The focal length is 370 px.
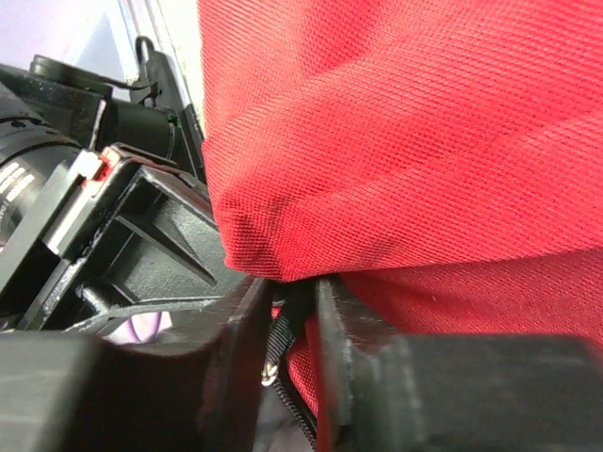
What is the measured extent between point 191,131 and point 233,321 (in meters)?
0.310

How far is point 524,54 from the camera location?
67mm

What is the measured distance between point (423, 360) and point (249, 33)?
10.1 cm

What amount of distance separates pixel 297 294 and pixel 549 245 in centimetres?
7.7

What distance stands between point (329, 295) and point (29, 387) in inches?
3.15

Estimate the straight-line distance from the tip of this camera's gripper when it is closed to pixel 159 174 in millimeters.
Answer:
69

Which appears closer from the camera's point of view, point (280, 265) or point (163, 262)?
point (280, 265)

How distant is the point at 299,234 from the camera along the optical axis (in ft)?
0.331

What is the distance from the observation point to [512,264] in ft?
0.324

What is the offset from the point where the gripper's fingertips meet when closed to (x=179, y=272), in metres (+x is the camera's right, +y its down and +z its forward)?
(-0.052, 0.003, 0.014)

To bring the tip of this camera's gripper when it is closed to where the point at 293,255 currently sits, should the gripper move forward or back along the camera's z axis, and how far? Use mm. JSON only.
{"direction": "back", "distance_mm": 43}

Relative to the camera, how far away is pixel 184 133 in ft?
1.162

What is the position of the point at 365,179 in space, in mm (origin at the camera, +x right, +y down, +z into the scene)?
(13, -11, 88)

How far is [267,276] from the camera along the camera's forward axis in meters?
0.116

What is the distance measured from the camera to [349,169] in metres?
0.088

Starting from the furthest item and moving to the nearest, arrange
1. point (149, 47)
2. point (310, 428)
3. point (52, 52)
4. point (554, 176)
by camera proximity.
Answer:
point (52, 52)
point (149, 47)
point (310, 428)
point (554, 176)

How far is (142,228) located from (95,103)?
0.174m

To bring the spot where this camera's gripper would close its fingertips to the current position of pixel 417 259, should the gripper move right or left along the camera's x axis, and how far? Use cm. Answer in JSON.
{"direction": "right", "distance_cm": 3.2}

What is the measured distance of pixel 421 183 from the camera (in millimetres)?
82

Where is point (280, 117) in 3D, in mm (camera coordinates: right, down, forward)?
(-7, -26, 91)

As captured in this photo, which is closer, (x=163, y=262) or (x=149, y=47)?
(x=163, y=262)

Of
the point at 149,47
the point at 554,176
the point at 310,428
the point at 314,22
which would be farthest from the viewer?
the point at 149,47

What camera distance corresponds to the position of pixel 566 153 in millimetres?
68

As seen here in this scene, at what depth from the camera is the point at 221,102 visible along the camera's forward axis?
0.373ft

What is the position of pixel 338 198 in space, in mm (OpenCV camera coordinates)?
(7, -6, 91)

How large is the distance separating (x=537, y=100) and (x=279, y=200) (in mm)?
60

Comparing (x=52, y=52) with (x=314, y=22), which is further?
(x=52, y=52)
